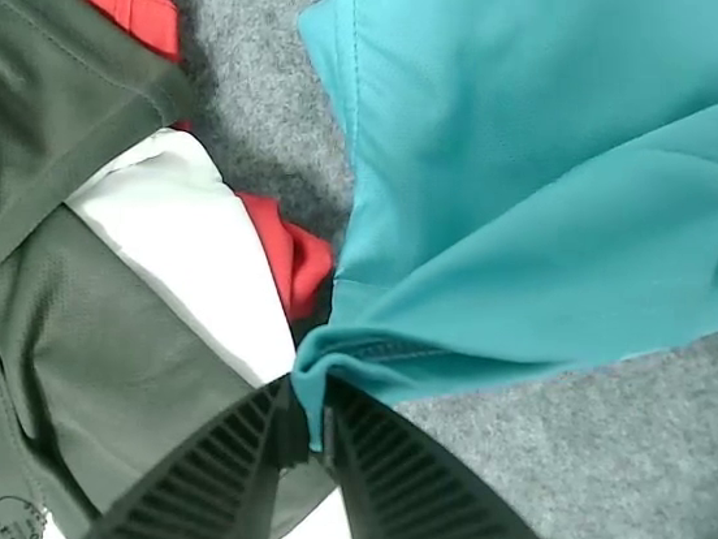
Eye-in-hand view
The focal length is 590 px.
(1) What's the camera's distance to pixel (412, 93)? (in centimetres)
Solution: 15.8
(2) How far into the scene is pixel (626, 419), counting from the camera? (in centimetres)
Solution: 17.8
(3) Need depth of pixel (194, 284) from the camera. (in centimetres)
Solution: 15.9
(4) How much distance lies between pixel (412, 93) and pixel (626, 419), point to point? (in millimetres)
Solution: 113
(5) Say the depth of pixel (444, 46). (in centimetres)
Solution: 15.6
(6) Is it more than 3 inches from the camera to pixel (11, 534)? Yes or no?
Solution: yes
